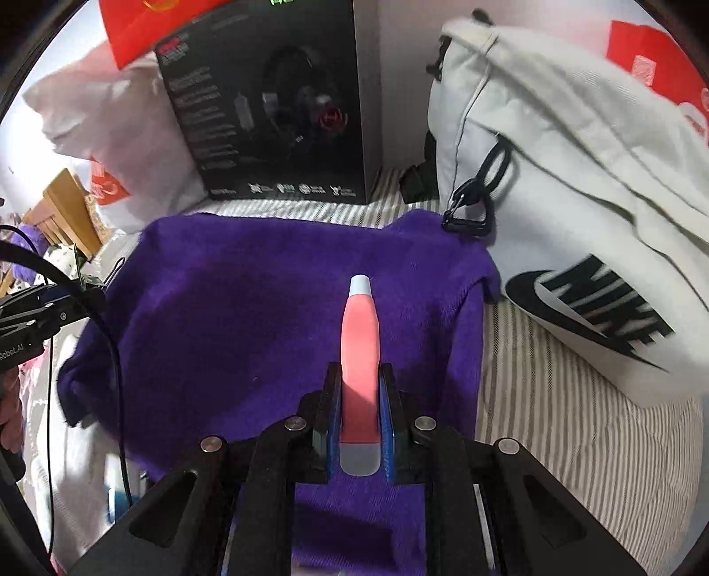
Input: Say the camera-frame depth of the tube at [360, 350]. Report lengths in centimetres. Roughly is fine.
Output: Around 11cm.
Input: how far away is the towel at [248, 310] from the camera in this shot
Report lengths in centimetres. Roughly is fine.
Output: Around 20cm.
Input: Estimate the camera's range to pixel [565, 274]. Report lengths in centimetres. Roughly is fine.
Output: Around 13cm.
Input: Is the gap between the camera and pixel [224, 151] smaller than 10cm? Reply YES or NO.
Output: NO.
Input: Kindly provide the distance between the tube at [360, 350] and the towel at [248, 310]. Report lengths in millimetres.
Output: Around 124mm.
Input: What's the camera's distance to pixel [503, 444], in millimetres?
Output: Around 63mm.
